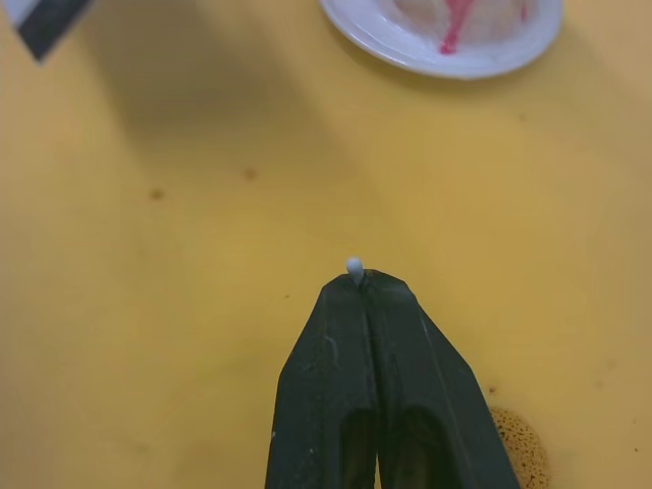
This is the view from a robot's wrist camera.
Input: What's the as-the-crow-flies distance from the spot at pixel [519, 43] to the match at [355, 267]?
(A) 27 centimeters
(B) 15 centimeters
(C) 48 centimeters
(D) 84 centimeters
Output: B
Input: Does the spot at pixel [519, 43] lie farther from the camera than the match at [355, 267]?
(A) Yes
(B) No
Output: A
Input: What's farther from the viewpoint: the spot at pixel [172, 471] or the spot at pixel [571, 38]?
(A) the spot at pixel [172, 471]
(B) the spot at pixel [571, 38]
Output: B
